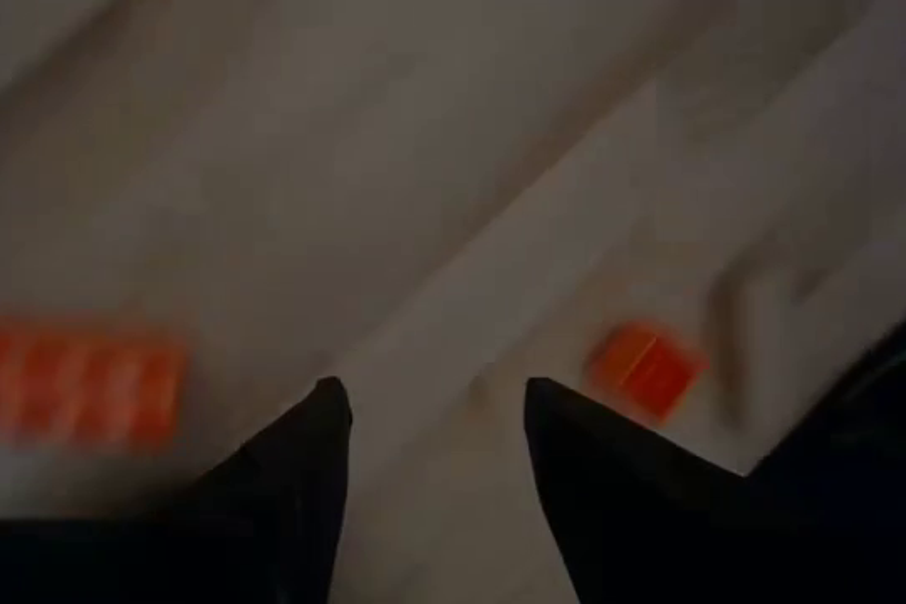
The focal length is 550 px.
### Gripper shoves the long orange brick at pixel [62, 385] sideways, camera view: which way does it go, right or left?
left

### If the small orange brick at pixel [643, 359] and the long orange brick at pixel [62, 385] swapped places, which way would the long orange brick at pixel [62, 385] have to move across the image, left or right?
right

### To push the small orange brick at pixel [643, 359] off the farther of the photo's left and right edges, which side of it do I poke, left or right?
right

